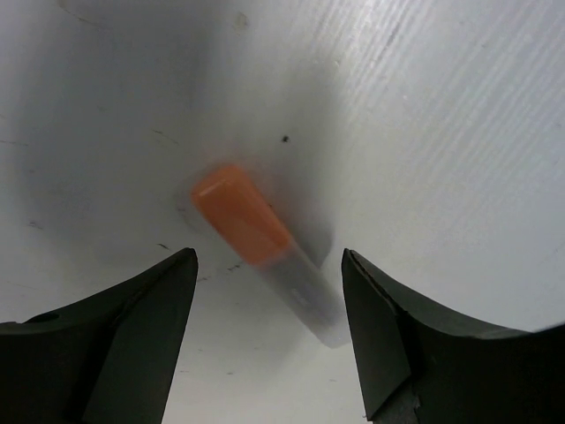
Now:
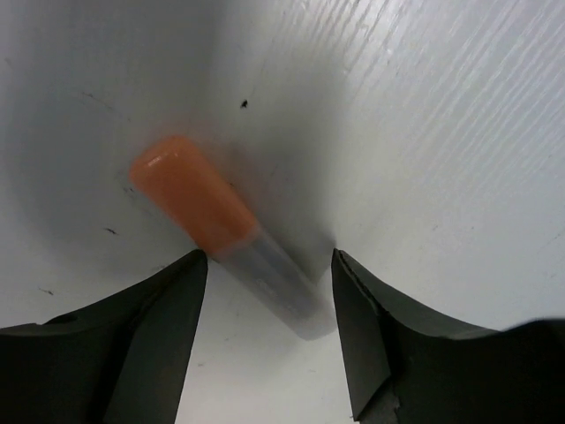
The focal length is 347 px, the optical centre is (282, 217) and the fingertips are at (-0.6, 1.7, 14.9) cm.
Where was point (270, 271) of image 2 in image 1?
[302, 281]
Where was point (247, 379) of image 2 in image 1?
[271, 387]
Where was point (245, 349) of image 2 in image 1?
[273, 357]
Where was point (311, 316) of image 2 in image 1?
[336, 324]
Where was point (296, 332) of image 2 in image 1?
[321, 340]
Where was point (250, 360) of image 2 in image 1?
[276, 368]
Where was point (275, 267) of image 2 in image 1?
[306, 277]
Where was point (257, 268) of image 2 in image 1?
[290, 279]
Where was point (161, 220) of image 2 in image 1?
[207, 236]
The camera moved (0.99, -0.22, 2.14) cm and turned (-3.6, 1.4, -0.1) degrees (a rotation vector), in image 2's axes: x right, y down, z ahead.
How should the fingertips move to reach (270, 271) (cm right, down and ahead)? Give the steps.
In image 1: (302, 281)
Lens distortion: small
Without the rotation = (302, 281) rotated by (3.6, -1.4, 0.1) degrees = (293, 259)
Shift in x = 293 - 270 = 23 px
Pixels from centre = 293 - 282 = 11 px
Depth = (focal length × move right - pixels from centre × move ahead) / shift = (347 × 0.99 - 11 × 2.14) / 23 = (343.53 - 23.54) / 23 = 319.99 / 23 = 13.9 cm
Right of the camera = (x - centre x) × depth / focal length = (270 - 282) × 13.9 / 347 = -0.5 cm
Down from the camera = (y - centre y) × depth / focal length = (271 - 217) × 13.9 / 347 = 2.2 cm
From the fingertips = (right, down, depth) - fingertips = (-0.5, 2.2, 13.9) - (-0.6, 1.7, 14.9) = (0.1, 0.5, -1.0) cm
Between the fingers? yes
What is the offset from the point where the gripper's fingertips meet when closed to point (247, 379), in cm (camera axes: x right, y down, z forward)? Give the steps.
In image 1: (271, 387)
Lens distortion: small
Without the rotation = (271, 387) rotated by (3.6, -1.4, 0.1) degrees = (263, 361)
Shift in y = 361 - 379 = -18 px
Pixels from centre = 361 - 217 = 144 px
Depth = (focal length × move down - pixels from centre × move ahead) / shift = (347 × (-0.22) - 144 × 2.14) / (-18) = (-76.34 - 308.16) / (-18) = -384.5 / (-18) = 21.4 cm
Right of the camera = (x - centre x) × depth / focal length = (247 - 282) × 21.4 / 347 = -2.2 cm
Down from the camera = (y - centre y) × depth / focal length = (379 - 217) × 21.4 / 347 = 10.0 cm
From the fingertips = (right, down, depth) - fingertips = (-2.2, 10.0, 21.4) - (-0.6, 1.7, 14.9) = (-1.6, 8.3, 6.5) cm
Between the fingers? no
